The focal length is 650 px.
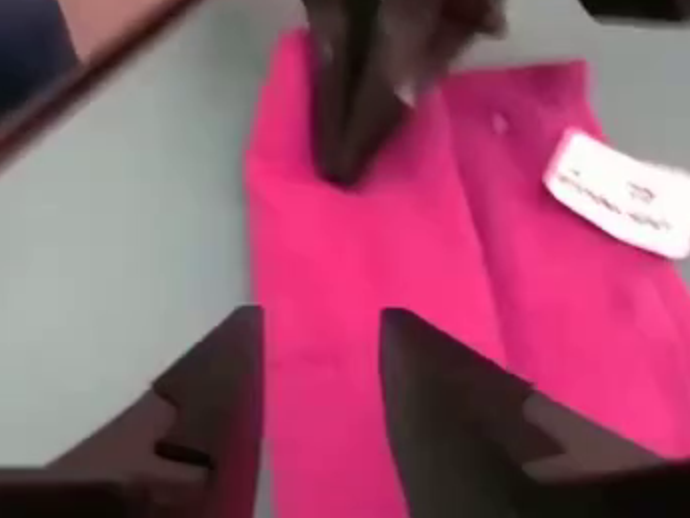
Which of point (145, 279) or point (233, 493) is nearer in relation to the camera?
point (233, 493)

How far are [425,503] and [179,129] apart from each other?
0.192 m

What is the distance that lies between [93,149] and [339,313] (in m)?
0.109

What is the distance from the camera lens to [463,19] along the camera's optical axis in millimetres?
226

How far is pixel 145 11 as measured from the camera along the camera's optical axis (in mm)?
271

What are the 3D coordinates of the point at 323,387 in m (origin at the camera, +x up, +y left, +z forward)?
(-0.042, 0.008, 0.218)

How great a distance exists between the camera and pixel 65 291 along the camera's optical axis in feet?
0.662

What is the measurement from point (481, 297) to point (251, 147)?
10.0 cm

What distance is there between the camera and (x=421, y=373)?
0.275ft

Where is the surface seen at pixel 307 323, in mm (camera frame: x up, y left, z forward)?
(-22, 14, 225)

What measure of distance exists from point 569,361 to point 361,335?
75mm

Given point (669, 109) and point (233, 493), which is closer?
point (233, 493)

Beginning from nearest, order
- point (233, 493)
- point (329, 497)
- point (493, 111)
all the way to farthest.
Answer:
point (233, 493) < point (329, 497) < point (493, 111)

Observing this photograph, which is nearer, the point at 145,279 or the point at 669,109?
the point at 145,279

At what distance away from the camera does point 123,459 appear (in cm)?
5.8

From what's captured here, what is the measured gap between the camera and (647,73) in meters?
0.306

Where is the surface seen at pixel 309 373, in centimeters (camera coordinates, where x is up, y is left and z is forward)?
(-3.8, 1.3, 22.0)

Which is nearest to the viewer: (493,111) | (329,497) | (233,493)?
(233,493)

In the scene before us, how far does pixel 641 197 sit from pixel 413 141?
0.093 metres

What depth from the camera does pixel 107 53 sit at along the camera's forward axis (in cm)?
25.5

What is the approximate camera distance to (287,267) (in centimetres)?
23.3

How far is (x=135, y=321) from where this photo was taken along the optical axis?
202 mm

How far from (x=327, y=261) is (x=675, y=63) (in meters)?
0.195
